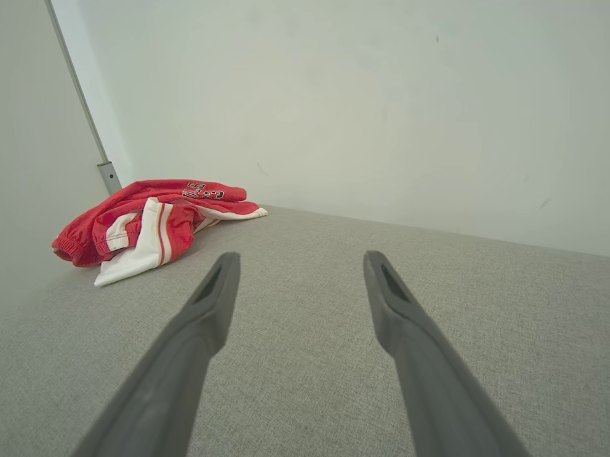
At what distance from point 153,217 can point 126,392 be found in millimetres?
353

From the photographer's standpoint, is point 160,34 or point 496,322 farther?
point 160,34

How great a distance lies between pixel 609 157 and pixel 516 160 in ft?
0.35

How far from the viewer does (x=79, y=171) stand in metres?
0.94

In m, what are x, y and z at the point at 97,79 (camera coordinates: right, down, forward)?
(-0.630, -0.453, 0.942)

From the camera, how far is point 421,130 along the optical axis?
510 mm

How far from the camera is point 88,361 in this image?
0.27 m

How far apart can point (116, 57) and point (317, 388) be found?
1.04 m

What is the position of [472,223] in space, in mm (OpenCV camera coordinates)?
(287, -8, 525)

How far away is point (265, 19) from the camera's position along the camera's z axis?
1.926 feet

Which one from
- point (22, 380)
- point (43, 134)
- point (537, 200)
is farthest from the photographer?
point (43, 134)

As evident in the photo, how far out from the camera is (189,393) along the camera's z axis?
2.68 inches

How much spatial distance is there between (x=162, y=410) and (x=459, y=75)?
1.754 ft

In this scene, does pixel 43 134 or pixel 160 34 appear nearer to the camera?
pixel 160 34

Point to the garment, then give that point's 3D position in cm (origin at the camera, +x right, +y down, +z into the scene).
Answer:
(151, 223), at (-18.3, -0.6, 37.8)

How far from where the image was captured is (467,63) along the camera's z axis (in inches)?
17.25

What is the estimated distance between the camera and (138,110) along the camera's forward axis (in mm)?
911

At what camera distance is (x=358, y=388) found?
0.21 meters
